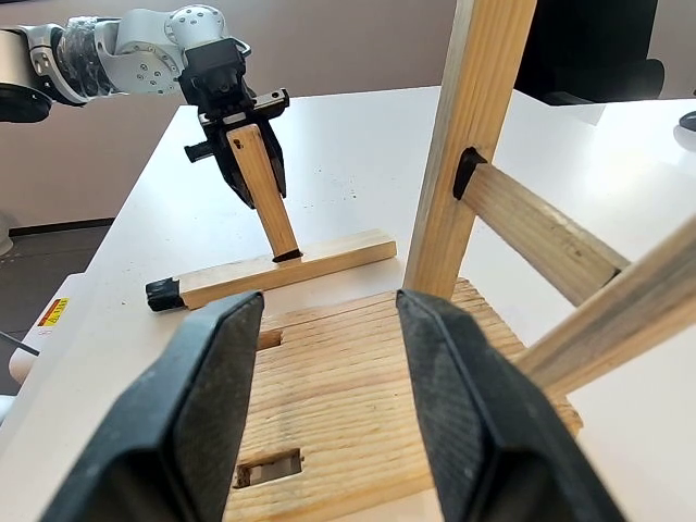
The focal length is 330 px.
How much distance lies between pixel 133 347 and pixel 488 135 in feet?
0.98

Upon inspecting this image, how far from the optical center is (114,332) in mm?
283

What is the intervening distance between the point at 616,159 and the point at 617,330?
51.4cm

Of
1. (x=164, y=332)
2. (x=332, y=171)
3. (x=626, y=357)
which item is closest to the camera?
(x=626, y=357)

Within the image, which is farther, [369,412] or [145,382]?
[369,412]

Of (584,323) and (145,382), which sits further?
(584,323)

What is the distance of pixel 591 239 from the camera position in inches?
5.18

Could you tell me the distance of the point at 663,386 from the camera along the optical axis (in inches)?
8.76

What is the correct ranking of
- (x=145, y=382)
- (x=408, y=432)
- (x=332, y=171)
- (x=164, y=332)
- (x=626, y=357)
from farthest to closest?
(x=332, y=171) → (x=164, y=332) → (x=408, y=432) → (x=626, y=357) → (x=145, y=382)

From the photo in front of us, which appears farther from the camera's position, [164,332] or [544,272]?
[164,332]

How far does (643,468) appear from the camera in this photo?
18.8cm

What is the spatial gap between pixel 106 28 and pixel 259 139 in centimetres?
17.7

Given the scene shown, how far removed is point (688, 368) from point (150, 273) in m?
0.46

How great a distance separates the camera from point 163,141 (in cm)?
59.9

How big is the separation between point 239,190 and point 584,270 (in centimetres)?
25.2

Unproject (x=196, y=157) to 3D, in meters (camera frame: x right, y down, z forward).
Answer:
(-0.129, -0.108, 0.292)

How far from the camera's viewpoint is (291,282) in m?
0.32

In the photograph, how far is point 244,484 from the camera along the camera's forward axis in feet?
0.58

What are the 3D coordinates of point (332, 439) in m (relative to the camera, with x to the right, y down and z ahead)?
(-0.006, 0.090, 0.186)

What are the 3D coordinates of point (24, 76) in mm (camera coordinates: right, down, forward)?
(-275, -175, 276)

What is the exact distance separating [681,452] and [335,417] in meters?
0.21

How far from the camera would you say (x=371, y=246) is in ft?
1.06

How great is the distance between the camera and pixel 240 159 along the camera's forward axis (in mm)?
266
